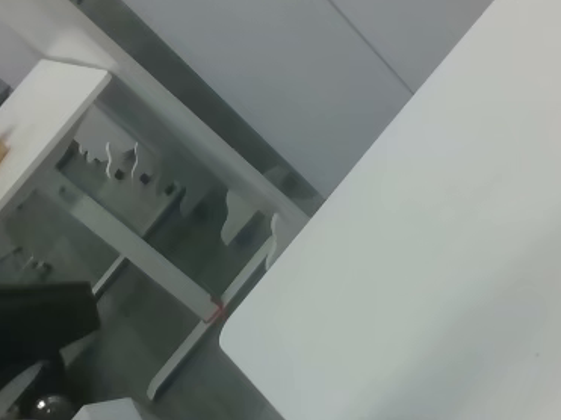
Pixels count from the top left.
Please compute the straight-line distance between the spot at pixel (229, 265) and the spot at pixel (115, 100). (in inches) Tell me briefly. Going straight from the spot at pixel (229, 265) to the spot at pixel (115, 100) covers 25.3 in.
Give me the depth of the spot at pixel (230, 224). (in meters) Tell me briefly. The depth of the spot at pixel (230, 224) is 2.969 m.
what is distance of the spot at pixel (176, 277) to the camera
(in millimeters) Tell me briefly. The spot at pixel (176, 277) is at a depth of 2718 mm.
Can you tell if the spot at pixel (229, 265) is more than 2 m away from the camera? yes
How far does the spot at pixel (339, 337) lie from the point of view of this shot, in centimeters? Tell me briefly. From where the picture was taken, the spot at pixel (339, 337) is about 74.2 cm away.
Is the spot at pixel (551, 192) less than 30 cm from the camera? no
